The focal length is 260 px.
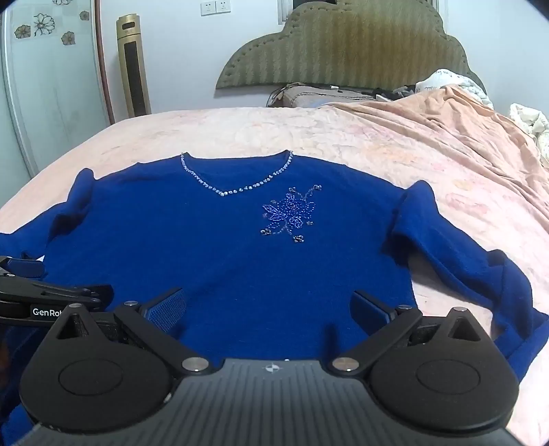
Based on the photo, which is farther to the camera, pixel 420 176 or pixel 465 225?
pixel 420 176

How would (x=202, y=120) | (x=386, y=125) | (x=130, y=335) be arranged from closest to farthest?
(x=130, y=335)
(x=386, y=125)
(x=202, y=120)

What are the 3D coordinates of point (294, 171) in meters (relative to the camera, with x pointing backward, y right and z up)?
(-0.353, 0.033, 0.082)

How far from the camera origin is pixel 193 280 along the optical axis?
0.205m

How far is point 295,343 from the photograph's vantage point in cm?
16.0

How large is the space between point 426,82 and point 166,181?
874 mm

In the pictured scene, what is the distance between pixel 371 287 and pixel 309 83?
1429 millimetres

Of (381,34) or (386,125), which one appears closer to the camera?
(386,125)

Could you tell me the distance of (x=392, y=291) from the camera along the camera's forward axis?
0.189 m

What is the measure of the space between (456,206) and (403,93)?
97.1 cm

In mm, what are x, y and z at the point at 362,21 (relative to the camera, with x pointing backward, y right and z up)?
(-1036, 532, 1219)

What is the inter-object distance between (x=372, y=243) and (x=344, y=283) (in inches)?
2.40

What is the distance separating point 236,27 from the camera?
3.557 feet

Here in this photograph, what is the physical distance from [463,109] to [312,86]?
88.4 cm

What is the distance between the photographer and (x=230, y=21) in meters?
1.055

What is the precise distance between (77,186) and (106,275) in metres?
0.188

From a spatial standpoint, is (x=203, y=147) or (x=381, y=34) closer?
(x=203, y=147)

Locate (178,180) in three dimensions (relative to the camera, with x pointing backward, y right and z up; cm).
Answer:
(-34.3, -13.4, 7.1)

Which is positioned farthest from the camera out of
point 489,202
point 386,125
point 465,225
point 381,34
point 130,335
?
point 381,34

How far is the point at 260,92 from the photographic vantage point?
134.6 cm

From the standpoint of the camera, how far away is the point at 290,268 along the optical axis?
0.214 meters

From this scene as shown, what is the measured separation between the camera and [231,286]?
0.653ft

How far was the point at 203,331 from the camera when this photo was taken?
0.546 feet
